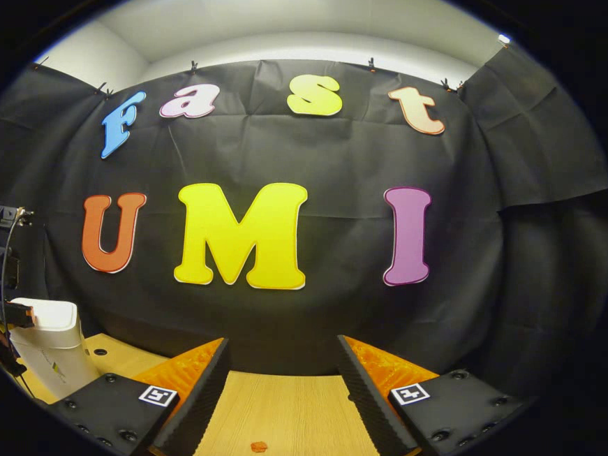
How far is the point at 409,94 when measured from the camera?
741mm

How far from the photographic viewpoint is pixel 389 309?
1.798 feet

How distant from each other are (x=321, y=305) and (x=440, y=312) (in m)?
0.398

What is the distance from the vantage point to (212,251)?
0.536 meters

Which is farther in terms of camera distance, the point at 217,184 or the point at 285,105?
the point at 285,105

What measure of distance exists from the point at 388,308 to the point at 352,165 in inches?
18.30

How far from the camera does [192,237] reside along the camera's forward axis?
1.773ft

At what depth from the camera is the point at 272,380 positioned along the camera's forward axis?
534 millimetres

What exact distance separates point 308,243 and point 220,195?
0.276m

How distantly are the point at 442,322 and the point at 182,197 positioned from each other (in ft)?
2.987

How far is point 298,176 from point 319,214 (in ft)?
0.446

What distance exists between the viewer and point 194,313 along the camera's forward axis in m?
0.518

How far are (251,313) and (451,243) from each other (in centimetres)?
63.2

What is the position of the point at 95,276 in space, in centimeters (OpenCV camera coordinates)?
(-69.5, 17.4, 48.5)

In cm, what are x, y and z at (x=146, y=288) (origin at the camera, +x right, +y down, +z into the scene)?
(-46.0, 19.6, 51.5)

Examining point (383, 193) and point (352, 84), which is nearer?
point (383, 193)

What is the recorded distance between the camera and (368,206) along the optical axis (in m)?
0.579

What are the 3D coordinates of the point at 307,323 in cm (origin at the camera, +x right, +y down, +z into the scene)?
(1.3, 28.1, 53.2)

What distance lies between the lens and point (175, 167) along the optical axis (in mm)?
586

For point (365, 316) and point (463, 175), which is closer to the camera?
point (365, 316)

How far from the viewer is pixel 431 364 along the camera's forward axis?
551 millimetres
